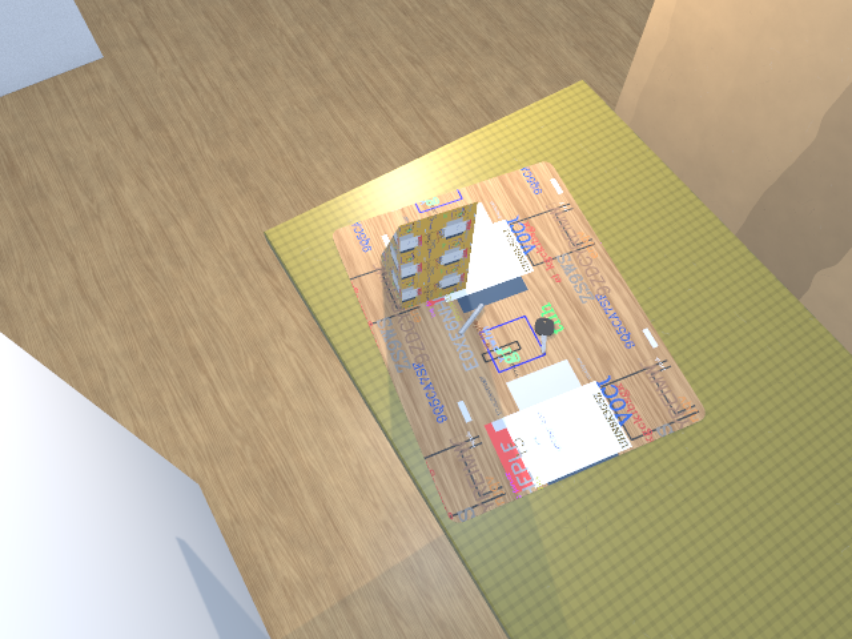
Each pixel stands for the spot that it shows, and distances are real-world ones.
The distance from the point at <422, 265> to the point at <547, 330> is 190 mm.
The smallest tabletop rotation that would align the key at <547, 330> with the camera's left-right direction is 81°.
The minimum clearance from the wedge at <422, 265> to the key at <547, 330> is 101 mm.
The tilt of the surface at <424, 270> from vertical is 0°.
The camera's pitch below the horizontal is 63°.
